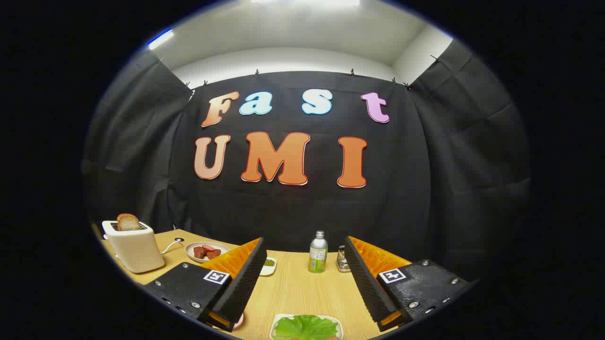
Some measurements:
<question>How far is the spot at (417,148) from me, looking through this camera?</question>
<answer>30.8 inches</answer>
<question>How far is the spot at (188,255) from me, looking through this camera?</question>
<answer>14.8 inches</answer>
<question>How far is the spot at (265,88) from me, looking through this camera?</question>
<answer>37.2 inches</answer>
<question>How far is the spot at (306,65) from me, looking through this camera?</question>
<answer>42.4 inches</answer>
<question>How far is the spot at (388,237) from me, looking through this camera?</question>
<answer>29.2 inches</answer>
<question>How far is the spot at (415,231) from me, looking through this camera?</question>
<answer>28.2 inches</answer>
